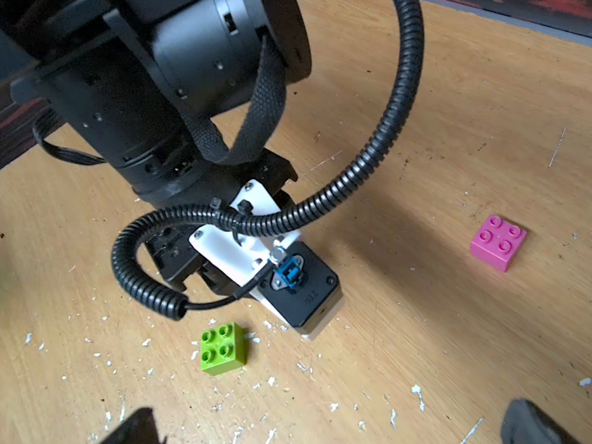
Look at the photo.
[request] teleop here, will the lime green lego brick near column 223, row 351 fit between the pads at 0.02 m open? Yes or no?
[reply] no
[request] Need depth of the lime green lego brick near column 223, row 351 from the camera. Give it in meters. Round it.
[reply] 0.31
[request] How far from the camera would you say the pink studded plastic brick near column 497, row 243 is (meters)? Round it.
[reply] 0.29
